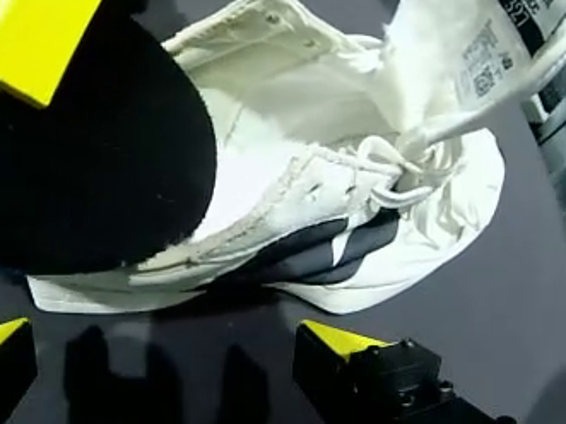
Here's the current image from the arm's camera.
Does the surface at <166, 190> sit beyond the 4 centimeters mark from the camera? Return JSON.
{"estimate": true}
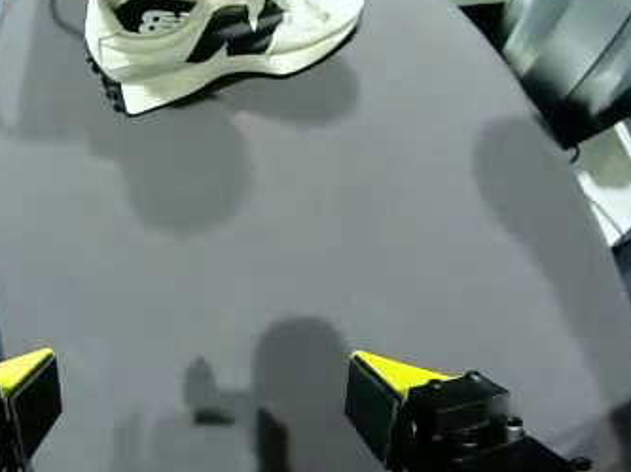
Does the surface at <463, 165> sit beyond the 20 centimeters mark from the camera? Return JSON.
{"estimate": true}
